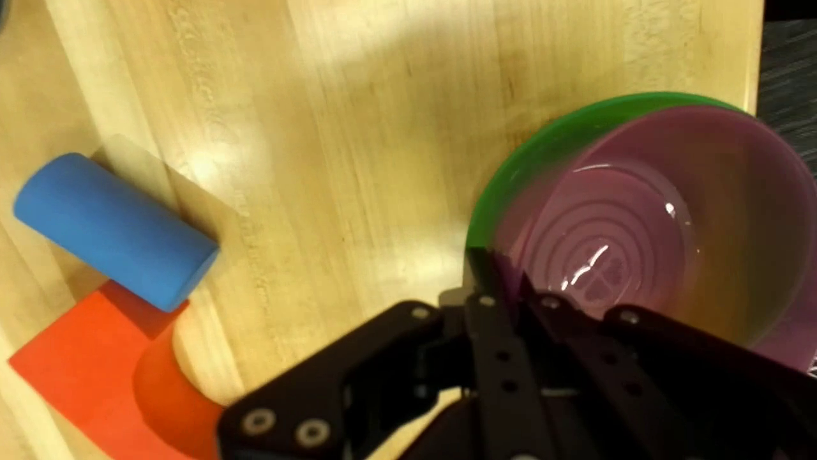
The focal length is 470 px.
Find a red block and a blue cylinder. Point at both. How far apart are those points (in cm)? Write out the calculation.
Red block: pixel (97, 363), depth ≈ 23.0 cm
Blue cylinder: pixel (78, 205), depth ≈ 20.6 cm
Difference across the image ≈ 7.7 cm
Depth difference = 23.0 - 20.6 = 2.4 cm
Total distance = √(difference across the image² + depth difference²) = √(7.7² + 2.4²) = 8.1 cm
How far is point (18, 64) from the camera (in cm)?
21.7
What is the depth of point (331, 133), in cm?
21.4
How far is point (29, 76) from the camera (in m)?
0.219
